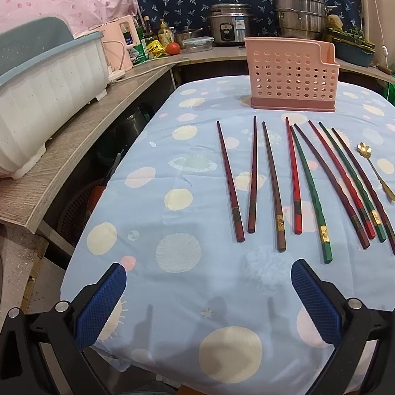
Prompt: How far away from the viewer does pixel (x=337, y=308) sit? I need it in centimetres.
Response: Pixel (x=337, y=308) lies at roughly 6 centimetres from the camera.

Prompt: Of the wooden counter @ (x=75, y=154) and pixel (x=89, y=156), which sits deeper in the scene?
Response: Out of the wooden counter @ (x=75, y=154) and pixel (x=89, y=156), the one further from the camera is pixel (x=89, y=156).

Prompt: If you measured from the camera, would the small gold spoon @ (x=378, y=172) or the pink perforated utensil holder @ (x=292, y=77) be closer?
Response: Of the pink perforated utensil holder @ (x=292, y=77) and the small gold spoon @ (x=378, y=172), the one nearer the lens is the small gold spoon.

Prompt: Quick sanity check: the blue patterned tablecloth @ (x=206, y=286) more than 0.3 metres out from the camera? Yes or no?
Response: no

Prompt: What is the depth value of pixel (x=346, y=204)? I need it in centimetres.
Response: Looking through the camera, pixel (x=346, y=204) is about 19 centimetres away.

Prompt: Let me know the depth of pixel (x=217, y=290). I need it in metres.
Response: Pixel (x=217, y=290) is at a depth of 0.17 metres.

